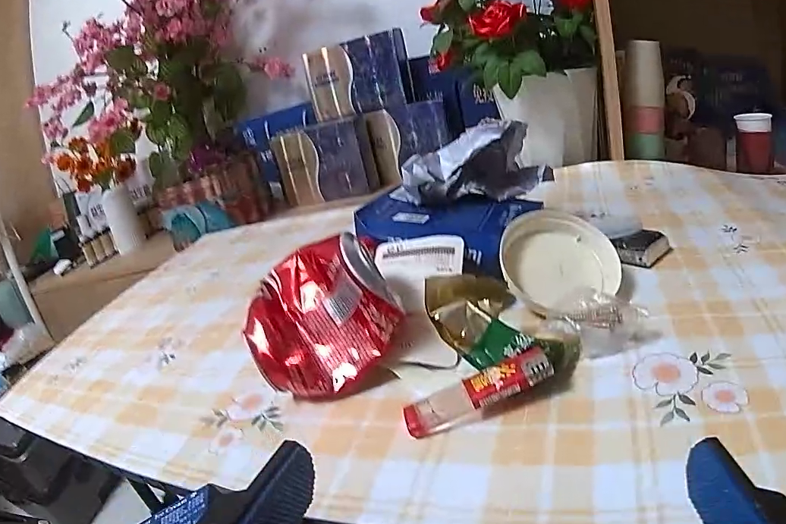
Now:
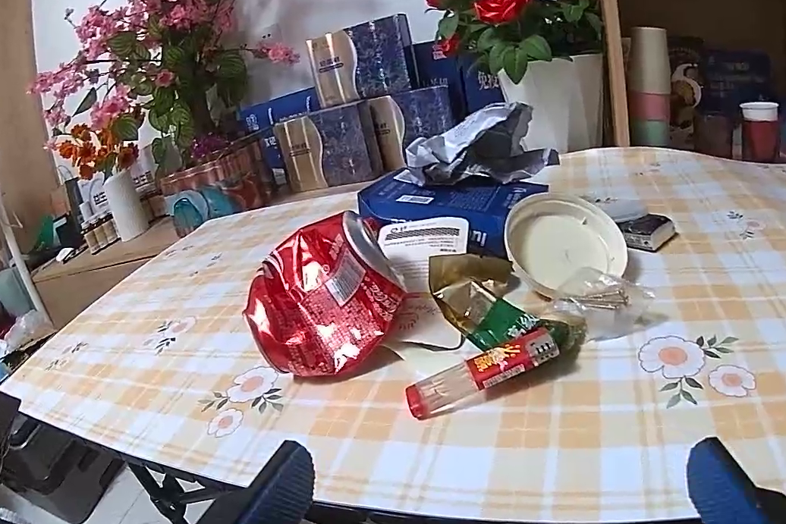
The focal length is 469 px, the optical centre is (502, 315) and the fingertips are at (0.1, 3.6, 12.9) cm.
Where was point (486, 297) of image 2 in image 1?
[481, 317]
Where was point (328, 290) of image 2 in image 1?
[326, 310]
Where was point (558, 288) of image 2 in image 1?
[553, 307]
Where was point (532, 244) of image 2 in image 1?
[527, 262]
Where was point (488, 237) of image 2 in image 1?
[483, 256]
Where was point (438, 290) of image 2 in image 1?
[434, 310]
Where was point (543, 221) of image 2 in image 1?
[538, 239]
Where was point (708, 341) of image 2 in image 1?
[702, 358]
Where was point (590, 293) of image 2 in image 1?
[584, 312]
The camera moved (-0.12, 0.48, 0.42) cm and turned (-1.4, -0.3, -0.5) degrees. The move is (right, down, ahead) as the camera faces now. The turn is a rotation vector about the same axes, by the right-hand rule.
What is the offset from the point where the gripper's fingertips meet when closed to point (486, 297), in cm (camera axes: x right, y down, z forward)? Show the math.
In image 1: (481, 317)
Lens distortion: small
With the camera's turn undone = (481, 317) rotated by (1.4, 0.3, 0.5) degrees = (483, 305)
Parallax in y = 305 - 297 = 8 px, too small to triangulate
Estimated depth: about 26.4 cm
Right of the camera = (x - centre x) * depth / focal length = (486 - 502) * 26.4 / 469 = -0.9 cm
Down from the camera = (y - centre y) * depth / focal length = (297 - 315) * 26.4 / 469 = -1.0 cm
Offset = (right, down, depth) - fingertips = (-0.9, -1.0, 26.4) - (0.1, 3.6, 12.9) = (-1.0, -4.6, 13.5) cm
Would closing now pinch that exact spot? no
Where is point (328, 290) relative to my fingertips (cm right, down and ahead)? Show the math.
In image 1: (326, 310)
Lens distortion: small
With the camera's turn undone = (326, 310) rotated by (1.4, 0.3, 0.5) degrees = (329, 297)
Parallax in y = 297 - 290 = 7 px, too small to triangulate
Estimated depth: about 27.8 cm
Right of the camera: about -10.9 cm
Down from the camera: about -1.6 cm
Offset = (right, down, depth) - fingertips = (-10.9, -1.6, 27.8) - (0.1, 3.6, 12.9) = (-11.0, -5.2, 14.9) cm
Would closing now pinch that exact spot? no
